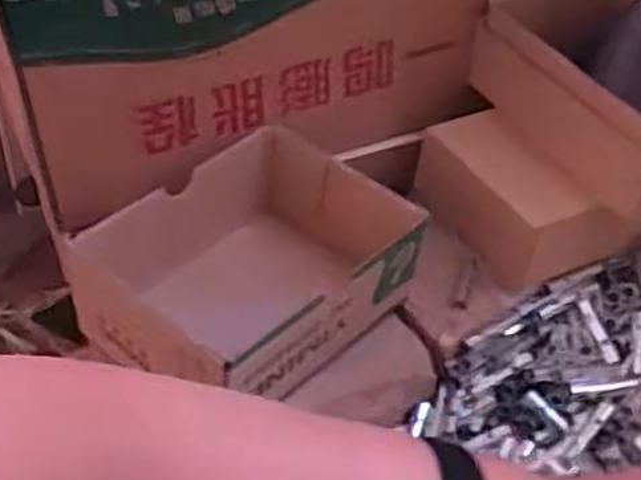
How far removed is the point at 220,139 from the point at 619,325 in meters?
0.288

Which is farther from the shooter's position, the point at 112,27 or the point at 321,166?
the point at 321,166

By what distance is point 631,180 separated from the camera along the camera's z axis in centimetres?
56.1

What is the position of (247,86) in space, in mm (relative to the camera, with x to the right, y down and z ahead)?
(-49, -103, 600)

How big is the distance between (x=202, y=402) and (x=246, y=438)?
0.023 metres

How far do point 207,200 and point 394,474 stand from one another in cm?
27.6

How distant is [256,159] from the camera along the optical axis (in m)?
0.621

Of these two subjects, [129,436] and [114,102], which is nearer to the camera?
[129,436]

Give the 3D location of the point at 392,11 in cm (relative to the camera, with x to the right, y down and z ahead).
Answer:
(4.8, -15.6, 62.1)

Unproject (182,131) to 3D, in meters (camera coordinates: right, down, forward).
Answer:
(-0.093, -0.073, 0.599)

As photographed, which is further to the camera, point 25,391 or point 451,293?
point 451,293

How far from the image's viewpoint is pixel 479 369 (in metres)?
0.583

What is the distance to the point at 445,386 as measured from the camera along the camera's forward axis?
23.06 inches

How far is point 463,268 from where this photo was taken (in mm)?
616

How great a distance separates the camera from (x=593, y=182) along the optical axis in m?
0.583

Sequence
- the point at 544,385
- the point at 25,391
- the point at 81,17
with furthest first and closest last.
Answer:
1. the point at 544,385
2. the point at 81,17
3. the point at 25,391

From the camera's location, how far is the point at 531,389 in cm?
57.7

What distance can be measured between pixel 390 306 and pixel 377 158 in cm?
13.8

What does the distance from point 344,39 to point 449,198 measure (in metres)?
0.130

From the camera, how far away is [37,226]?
112.4 cm

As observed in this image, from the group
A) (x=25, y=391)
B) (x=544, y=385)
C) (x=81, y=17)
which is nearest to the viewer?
(x=25, y=391)

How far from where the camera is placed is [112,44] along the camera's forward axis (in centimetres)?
53.7

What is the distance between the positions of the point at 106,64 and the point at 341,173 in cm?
16.5
